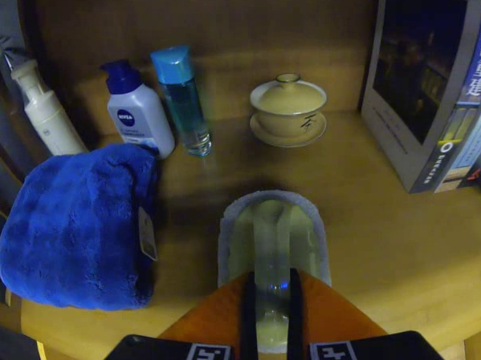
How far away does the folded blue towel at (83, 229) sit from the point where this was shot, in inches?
around 6 in

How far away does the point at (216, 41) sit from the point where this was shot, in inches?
around 10 in

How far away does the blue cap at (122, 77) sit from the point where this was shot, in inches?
around 9 in

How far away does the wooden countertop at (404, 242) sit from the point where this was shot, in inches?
around 7 in

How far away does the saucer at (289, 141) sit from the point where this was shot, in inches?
around 11 in

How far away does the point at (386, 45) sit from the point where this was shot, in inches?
around 7 in

